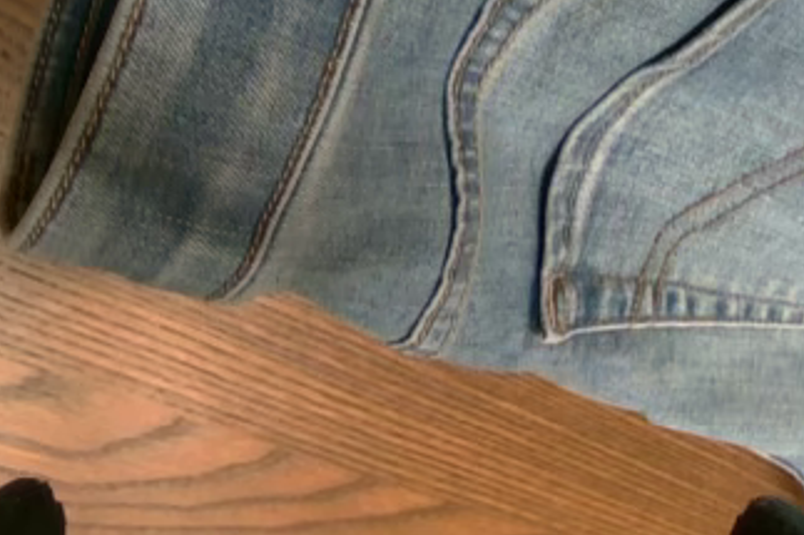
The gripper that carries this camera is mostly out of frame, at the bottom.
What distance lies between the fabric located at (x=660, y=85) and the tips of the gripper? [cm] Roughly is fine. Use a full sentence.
The fabric is located 15 centimeters from the end effector's fingertips.
